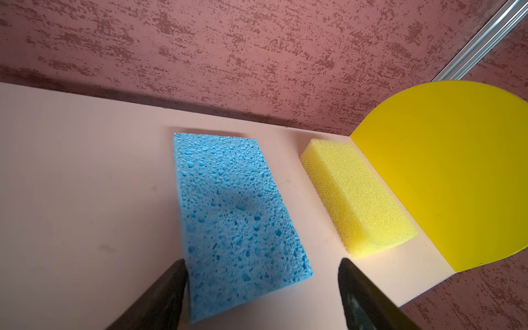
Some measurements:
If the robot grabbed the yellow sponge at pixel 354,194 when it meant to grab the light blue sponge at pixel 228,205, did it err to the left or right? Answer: right
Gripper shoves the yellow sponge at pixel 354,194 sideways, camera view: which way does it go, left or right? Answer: right
